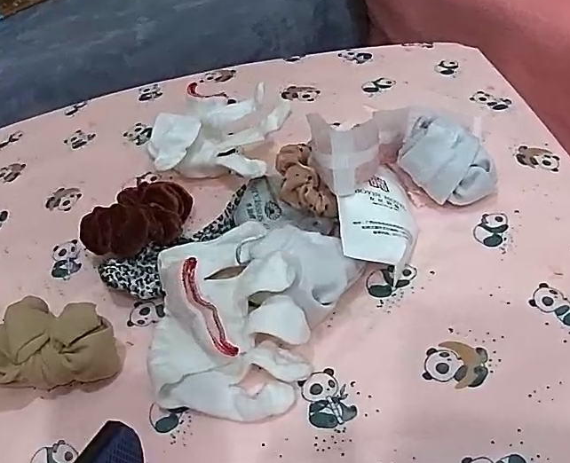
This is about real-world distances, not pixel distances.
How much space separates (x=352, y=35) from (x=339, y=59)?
1.132 ft

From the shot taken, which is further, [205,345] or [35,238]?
[35,238]

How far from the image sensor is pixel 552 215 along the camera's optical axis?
34.2cm

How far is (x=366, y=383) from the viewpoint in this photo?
276 millimetres

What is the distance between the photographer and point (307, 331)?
282 millimetres

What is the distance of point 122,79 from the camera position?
661mm

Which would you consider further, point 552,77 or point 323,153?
point 552,77

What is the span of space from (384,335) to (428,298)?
36 mm

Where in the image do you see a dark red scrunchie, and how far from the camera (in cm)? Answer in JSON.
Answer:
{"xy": [132, 225], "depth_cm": 33.2}

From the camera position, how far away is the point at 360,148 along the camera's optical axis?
0.319 m

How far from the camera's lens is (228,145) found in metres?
0.393

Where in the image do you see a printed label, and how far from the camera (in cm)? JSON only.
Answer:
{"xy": [376, 216], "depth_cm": 31.7}

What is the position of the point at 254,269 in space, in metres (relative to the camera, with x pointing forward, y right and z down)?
(0.289, -0.016, 0.020)

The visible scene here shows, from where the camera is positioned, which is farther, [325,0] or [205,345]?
[325,0]

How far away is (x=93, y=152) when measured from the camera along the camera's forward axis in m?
0.473

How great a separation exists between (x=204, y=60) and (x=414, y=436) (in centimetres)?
60.3

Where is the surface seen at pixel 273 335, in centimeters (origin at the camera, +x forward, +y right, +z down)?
(27.4, -0.6, 5.2)

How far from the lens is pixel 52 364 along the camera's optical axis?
28.5cm

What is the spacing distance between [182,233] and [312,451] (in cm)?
18.4
